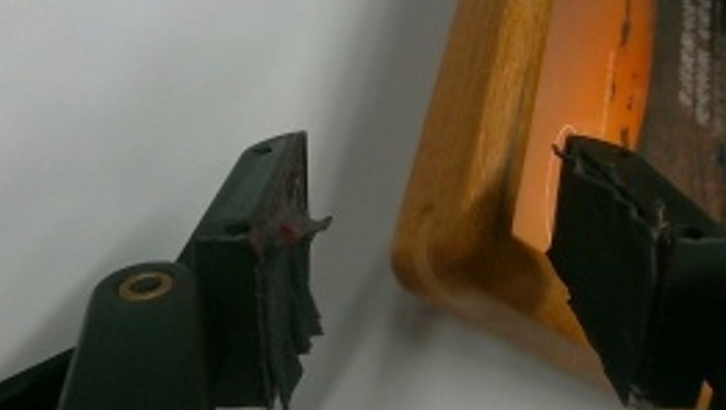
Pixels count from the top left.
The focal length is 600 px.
Say whether the spot at pixel column 544, row 150 is located less than 7cm from the camera that shot this.
Options: Yes | No
Answer: No
Assess if the spot at pixel column 137, row 347 is at a larger distance from the camera than the spot at pixel column 405, row 234.
Options: Yes | No
Answer: No
Find the distance between the spot at pixel column 547, row 250 and the camera.
Options: 5.7cm | 39.0cm | 20.6cm | 10.8cm
Answer: 10.8cm
Please tell me the depth of the spot at pixel column 386, row 184 as seen from the camera.
Options: 11.2cm | 4.4cm | 7.0cm | 17.8cm
Answer: 17.8cm
what depth is the spot at pixel column 696, row 150 at
Options: 28.3cm | 16.7cm
Answer: 16.7cm
